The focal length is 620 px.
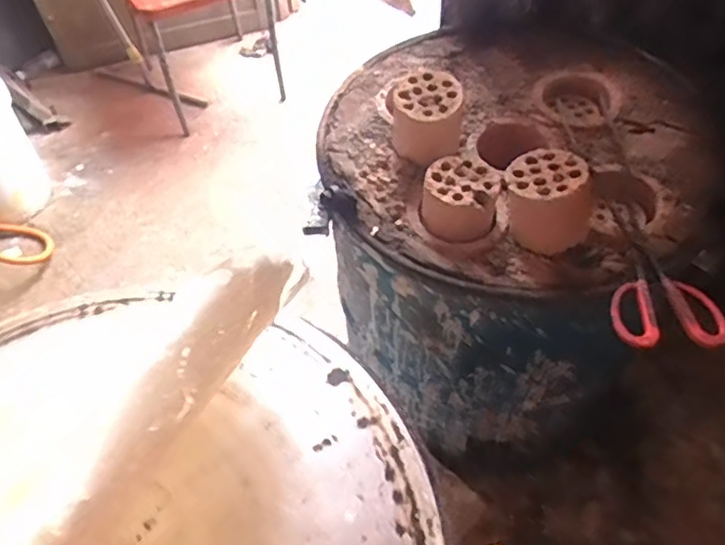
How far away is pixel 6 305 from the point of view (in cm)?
162.9

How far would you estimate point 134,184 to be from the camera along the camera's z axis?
1.845m

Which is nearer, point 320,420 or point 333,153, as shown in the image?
point 320,420

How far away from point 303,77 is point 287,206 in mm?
625

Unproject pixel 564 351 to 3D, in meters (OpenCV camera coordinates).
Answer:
(0.284, 0.112, 0.871)

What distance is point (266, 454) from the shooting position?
0.603m

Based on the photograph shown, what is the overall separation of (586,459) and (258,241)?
3.270ft

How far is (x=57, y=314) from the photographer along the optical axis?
71.5 cm

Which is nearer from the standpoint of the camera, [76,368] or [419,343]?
[76,368]

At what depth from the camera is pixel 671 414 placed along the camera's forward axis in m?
1.405

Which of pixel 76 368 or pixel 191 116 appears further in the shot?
pixel 191 116

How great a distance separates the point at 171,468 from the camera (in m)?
0.590

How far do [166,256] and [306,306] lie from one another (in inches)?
18.15

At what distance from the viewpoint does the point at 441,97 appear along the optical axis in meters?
0.868

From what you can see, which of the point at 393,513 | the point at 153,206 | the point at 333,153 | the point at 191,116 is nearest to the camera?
the point at 393,513

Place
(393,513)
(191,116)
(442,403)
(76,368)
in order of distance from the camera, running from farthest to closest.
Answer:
(191,116) → (442,403) → (76,368) → (393,513)

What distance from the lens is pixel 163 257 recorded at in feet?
5.693

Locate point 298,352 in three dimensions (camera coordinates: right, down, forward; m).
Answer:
(-0.070, 0.088, 0.680)

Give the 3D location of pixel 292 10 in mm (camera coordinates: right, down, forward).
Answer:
(-271, -1018, 2399)

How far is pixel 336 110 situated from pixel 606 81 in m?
0.450

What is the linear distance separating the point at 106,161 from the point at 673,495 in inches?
69.14

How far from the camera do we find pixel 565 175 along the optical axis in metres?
0.769

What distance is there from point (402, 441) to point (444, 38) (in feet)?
2.443
